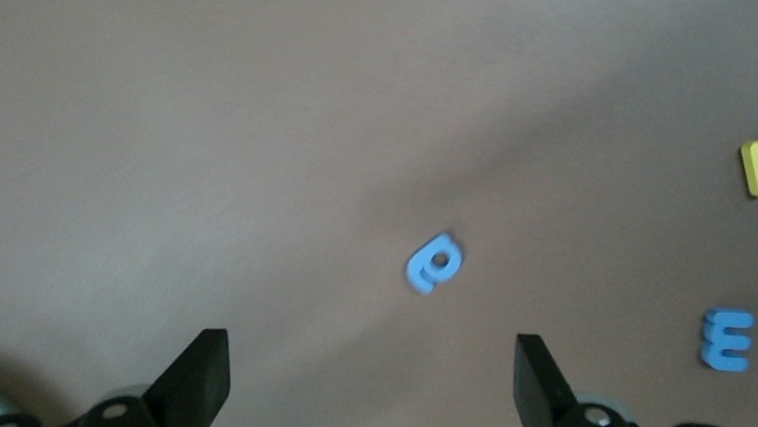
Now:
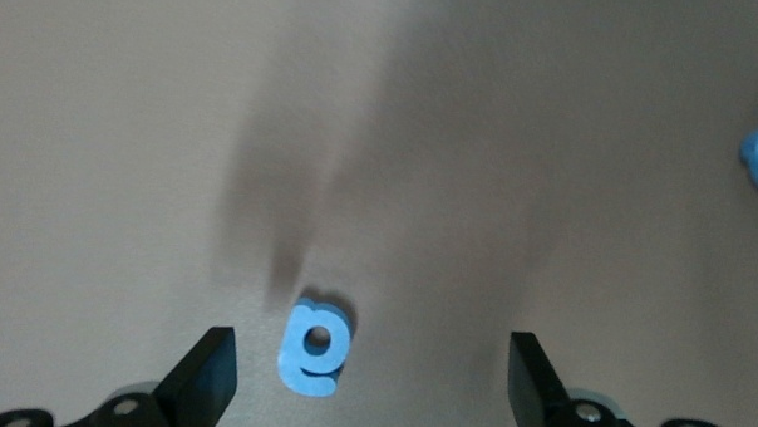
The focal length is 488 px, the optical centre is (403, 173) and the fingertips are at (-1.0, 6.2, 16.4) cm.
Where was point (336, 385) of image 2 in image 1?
[439, 291]
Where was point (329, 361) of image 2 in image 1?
[440, 275]
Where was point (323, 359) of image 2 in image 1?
[437, 273]
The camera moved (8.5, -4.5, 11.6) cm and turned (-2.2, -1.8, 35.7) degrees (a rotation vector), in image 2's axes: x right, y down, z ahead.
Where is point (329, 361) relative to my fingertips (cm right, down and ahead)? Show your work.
Same point in image 1: (440, 275)
Lens distortion: small
Without the rotation = (440, 275) rotated by (2.2, 1.8, -35.7) degrees = (501, 212)
Shift in x = 501 - 329 = 172 px
Pixels from centre = 501 - 403 = 98 px
Depth = (focal length * move right - pixels from centre * move ahead) / shift = (488 * 8.5 - 98 * 11.6) / 172 = (4148 - 1136.8) / 172 = 3011.2 / 172 = 17.5 cm
Right of the camera = (x - centre x) * depth / focal length = (329 - 403) * 17.5 / 488 = -2.7 cm
Down from the camera = (y - centre y) * depth / focal length = (361 - 173) * 17.5 / 488 = 6.7 cm
From the fingertips = (right, down, depth) - fingertips = (-2.7, 6.7, 17.5) - (-1.0, 6.2, 16.4) = (-1.7, 0.5, 1.1) cm
Would closing now pinch that exact spot? maybe
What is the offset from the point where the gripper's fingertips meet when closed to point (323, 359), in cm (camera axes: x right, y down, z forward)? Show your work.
Same point in image 1: (437, 273)
Lens distortion: small
Without the rotation = (437, 273) rotated by (2.2, 1.8, -35.7) degrees = (498, 212)
Shift in x = 498 - 323 = 175 px
Pixels from centre = 498 - 403 = 95 px
Depth = (focal length * move right - pixels from centre * move ahead) / shift = (488 * 8.5 - 95 * 11.6) / 175 = (4148 - 1102) / 175 = 3046 / 175 = 17.4 cm
Right of the camera = (x - centre x) * depth / focal length = (323 - 403) * 17.4 / 488 = -2.9 cm
Down from the camera = (y - centre y) * depth / focal length = (359 - 173) * 17.4 / 488 = 6.6 cm
From the fingertips = (right, down, depth) - fingertips = (-2.9, 6.6, 17.4) - (-1.0, 6.2, 16.4) = (-1.9, 0.4, 1.0) cm
Would closing now pinch that exact spot? maybe
